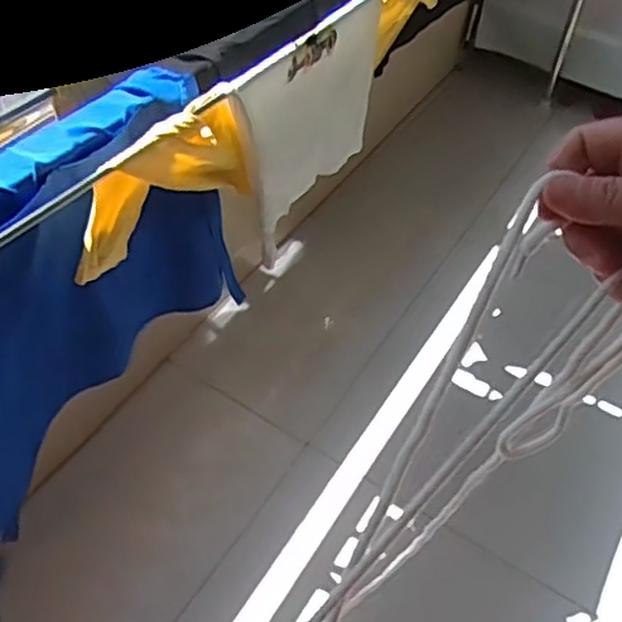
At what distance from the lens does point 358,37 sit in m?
1.04

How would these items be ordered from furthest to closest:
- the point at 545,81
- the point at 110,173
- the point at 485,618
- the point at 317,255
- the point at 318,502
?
1. the point at 545,81
2. the point at 317,255
3. the point at 318,502
4. the point at 485,618
5. the point at 110,173

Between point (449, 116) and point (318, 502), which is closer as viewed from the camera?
point (318, 502)

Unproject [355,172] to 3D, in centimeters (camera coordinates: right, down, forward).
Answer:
(12.1, -38.1, 194.1)

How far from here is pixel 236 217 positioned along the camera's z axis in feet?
5.26

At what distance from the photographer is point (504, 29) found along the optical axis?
2.22 m

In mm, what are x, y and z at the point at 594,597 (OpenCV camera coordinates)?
(528, 532, 1313)

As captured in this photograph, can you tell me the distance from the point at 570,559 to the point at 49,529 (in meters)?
0.98

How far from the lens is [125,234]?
817 mm

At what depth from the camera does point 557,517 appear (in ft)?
4.56

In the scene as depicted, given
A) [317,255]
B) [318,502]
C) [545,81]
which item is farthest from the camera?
[545,81]

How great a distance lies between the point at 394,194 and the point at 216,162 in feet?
3.80

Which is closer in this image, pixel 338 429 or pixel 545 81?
pixel 338 429

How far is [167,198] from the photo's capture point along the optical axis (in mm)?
925

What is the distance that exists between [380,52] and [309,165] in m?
0.21

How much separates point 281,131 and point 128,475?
805 millimetres

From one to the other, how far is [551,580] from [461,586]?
177 millimetres

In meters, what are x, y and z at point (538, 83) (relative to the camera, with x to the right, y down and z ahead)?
(0.717, -0.717, 2.221)

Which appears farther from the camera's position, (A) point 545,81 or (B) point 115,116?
(A) point 545,81

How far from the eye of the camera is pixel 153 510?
1.41 metres

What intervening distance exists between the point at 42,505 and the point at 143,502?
0.618ft

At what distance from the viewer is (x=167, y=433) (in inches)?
60.07

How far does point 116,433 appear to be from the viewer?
148.1 cm
